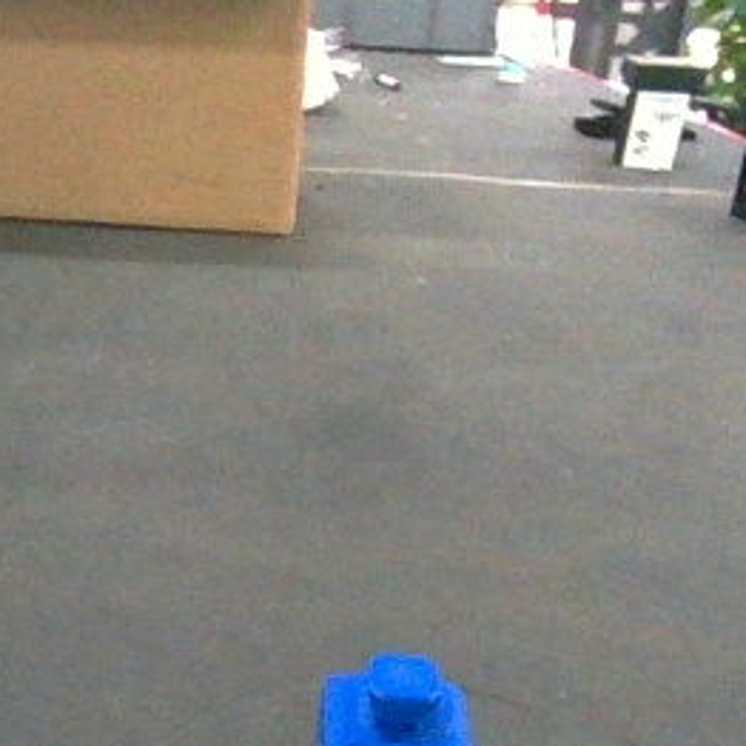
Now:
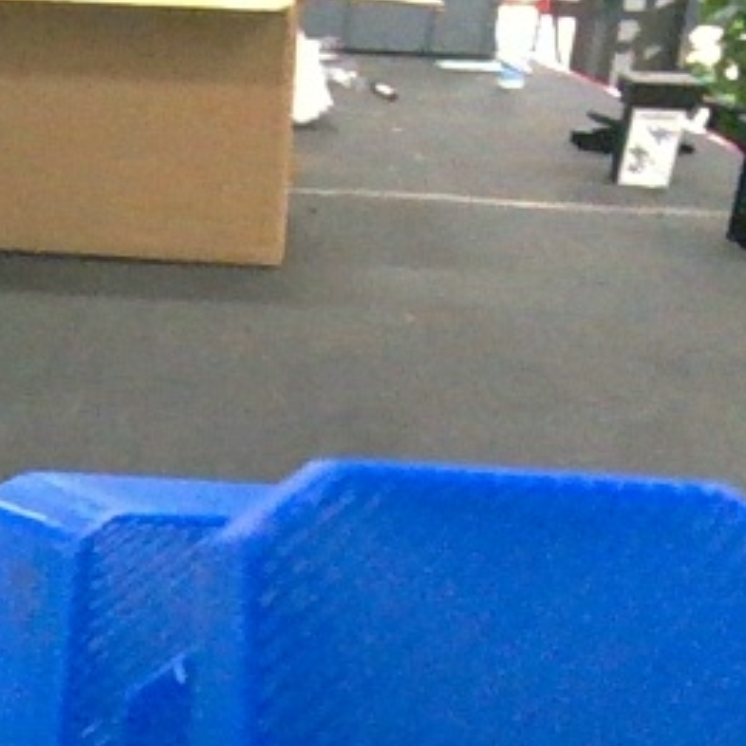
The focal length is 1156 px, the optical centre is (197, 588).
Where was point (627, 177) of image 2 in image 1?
[631, 160]
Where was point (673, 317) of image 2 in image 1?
[680, 284]
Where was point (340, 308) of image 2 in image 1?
[351, 273]
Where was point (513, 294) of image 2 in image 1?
[522, 262]
